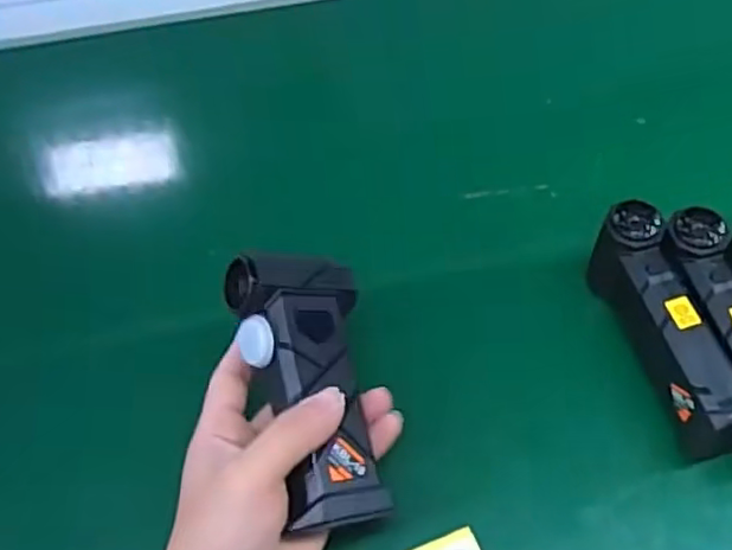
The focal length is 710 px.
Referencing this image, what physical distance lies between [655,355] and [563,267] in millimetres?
162

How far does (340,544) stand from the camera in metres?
0.402

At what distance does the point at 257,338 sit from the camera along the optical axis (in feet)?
1.273

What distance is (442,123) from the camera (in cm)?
57.9

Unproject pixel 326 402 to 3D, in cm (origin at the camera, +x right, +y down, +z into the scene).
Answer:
(-1.9, 6.5, 36.4)

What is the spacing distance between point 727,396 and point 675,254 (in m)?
0.093

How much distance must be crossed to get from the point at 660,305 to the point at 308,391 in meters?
0.212

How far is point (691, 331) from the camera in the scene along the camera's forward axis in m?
0.400

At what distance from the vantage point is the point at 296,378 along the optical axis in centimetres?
38.0

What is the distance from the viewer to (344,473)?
0.367m

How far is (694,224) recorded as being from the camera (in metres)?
0.427

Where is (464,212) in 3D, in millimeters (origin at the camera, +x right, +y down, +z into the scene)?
(81, -49, 570)

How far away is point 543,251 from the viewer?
57.4 centimetres

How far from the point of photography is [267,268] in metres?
0.401

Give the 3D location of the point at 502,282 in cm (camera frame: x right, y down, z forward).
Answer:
(11.1, 0.7, 56.5)

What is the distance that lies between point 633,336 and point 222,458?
10.23 inches

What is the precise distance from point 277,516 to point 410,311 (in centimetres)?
22.6

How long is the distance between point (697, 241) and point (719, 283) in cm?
3.0
